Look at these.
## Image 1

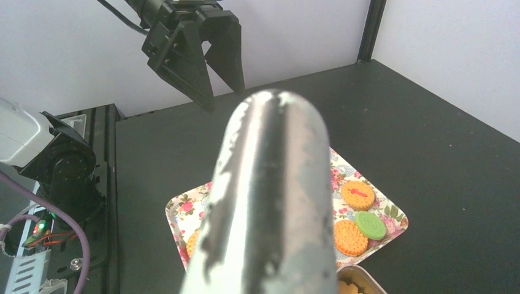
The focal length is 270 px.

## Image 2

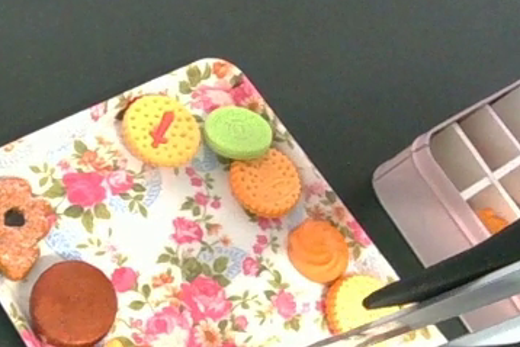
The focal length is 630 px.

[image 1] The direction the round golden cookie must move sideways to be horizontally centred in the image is left.
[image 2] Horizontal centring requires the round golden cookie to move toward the right.
